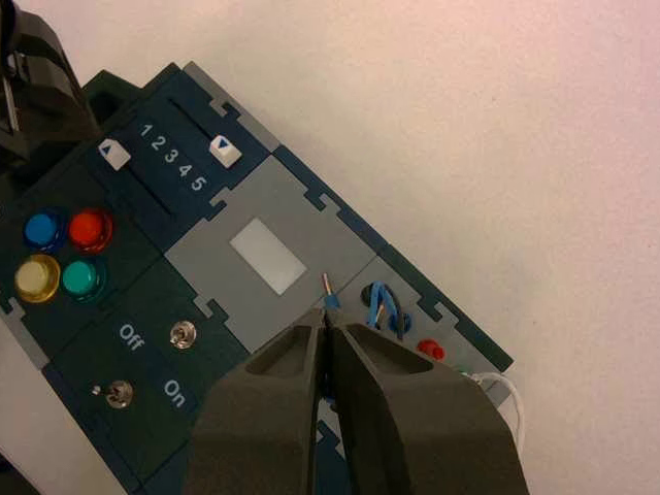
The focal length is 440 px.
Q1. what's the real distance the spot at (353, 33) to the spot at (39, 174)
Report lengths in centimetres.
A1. I get 29.7 centimetres.

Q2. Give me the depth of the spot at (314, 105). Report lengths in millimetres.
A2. I'd estimate 397 millimetres.

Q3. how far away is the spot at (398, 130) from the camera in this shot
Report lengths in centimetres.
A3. Estimated at 38.8 centimetres.

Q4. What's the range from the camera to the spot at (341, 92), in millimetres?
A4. 399 millimetres, roughly.

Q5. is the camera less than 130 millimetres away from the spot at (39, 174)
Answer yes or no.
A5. No

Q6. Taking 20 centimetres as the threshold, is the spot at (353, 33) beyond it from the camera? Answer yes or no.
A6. Yes

